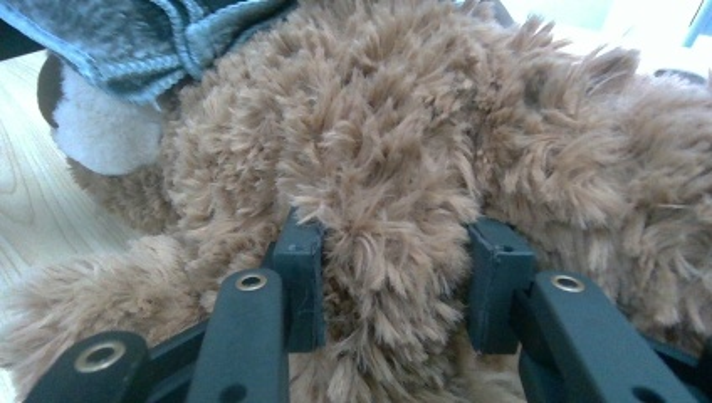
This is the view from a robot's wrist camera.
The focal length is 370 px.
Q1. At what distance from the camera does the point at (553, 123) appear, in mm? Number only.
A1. 84

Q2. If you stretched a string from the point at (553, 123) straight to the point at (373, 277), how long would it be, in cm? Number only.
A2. 5.5

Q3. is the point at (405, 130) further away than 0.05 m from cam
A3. yep

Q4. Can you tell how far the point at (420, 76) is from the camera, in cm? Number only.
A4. 9.0

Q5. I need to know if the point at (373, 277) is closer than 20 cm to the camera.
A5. yep

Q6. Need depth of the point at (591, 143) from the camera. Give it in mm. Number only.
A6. 81

